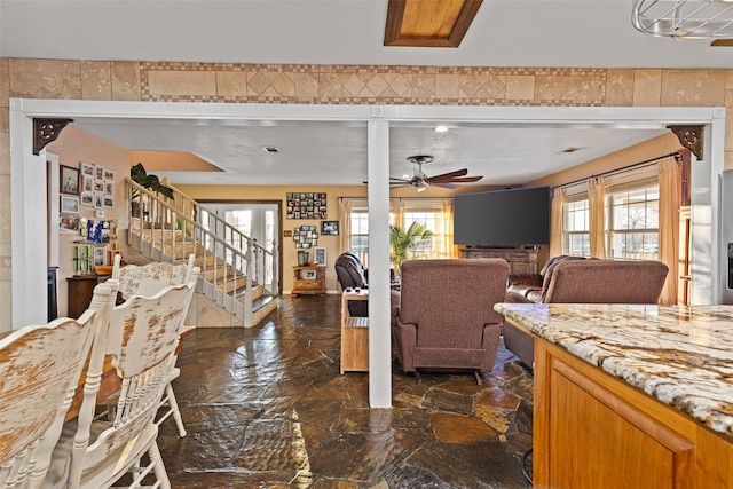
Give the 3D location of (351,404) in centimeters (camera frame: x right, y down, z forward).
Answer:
(-11, 115, 253)

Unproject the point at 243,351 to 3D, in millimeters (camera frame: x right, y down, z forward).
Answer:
(-1288, 1114, 3697)

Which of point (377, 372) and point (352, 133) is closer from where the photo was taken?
point (377, 372)

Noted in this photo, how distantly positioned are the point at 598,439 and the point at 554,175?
626 centimetres

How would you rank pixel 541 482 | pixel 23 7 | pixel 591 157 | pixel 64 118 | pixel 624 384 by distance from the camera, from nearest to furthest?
pixel 624 384 → pixel 541 482 → pixel 23 7 → pixel 64 118 → pixel 591 157

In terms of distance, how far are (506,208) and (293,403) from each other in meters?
5.21

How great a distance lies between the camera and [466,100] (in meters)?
2.44

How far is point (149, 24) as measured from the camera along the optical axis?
1.96 metres

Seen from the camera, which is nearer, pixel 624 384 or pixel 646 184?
pixel 624 384

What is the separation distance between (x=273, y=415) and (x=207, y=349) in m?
1.68

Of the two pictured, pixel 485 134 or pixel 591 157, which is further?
pixel 591 157

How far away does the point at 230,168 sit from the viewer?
5.64 m

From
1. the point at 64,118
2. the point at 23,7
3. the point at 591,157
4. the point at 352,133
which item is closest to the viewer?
the point at 23,7

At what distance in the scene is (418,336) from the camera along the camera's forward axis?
2916 mm

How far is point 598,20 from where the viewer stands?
192cm

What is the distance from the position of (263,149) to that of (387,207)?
2702mm

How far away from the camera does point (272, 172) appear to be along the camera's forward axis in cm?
594

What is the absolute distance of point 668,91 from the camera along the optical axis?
2447 mm

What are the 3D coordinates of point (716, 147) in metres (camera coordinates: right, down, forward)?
(2.42, -0.67, 2.45)

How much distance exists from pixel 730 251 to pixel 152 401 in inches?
131

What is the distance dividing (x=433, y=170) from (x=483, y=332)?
145 inches

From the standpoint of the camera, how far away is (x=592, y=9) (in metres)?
1.82

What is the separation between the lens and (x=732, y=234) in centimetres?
228
